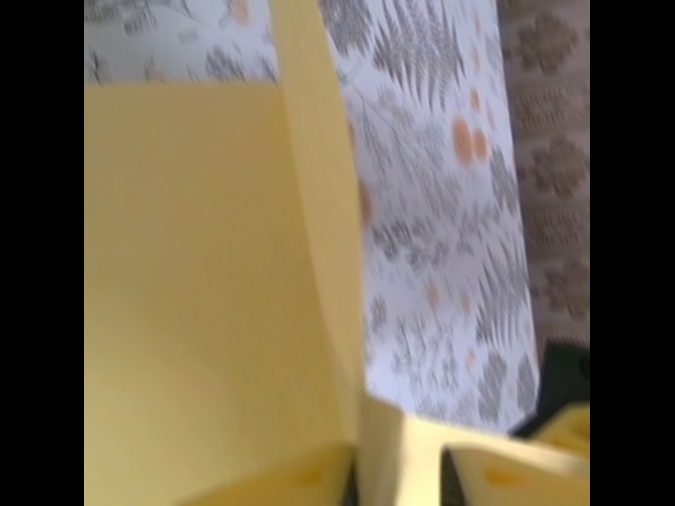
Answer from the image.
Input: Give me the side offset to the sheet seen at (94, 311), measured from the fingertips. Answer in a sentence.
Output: The off-center distance of the sheet seen at (94, 311) from the gripper centerline is 89 millimetres left.
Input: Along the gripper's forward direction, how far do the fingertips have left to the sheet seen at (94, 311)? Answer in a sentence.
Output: The axial distance from the jaws to the sheet seen at (94, 311) is 80 millimetres.
